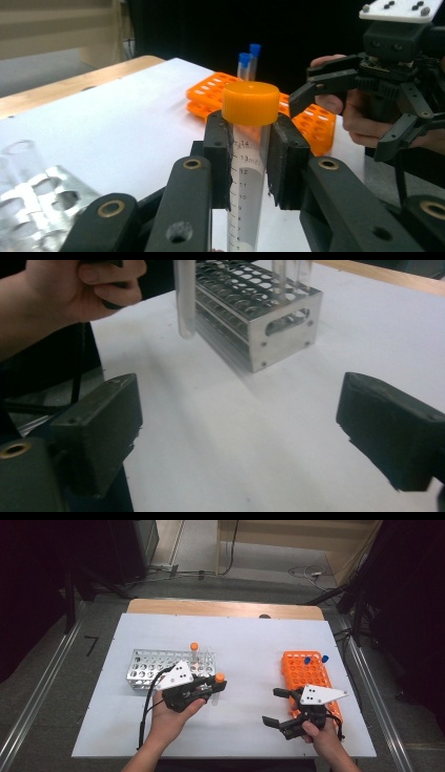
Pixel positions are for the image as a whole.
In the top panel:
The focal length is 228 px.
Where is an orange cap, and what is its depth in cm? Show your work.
Pixel: (250, 103)
Opposite edges: (223, 100), (278, 106)
Size in the image = sqrt((278 - 223)^2 + (106 - 100)^2) = 55 px
Actual size ≈ 2.2 cm
Distance from the camera = focal length * actual size / size in the image = 228 * 2.2 / 55 = 9.1 cm
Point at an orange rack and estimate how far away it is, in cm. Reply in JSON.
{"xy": [315, 123], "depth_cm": 36.0}
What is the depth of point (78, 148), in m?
0.306
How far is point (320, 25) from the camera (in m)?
0.884
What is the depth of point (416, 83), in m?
0.207
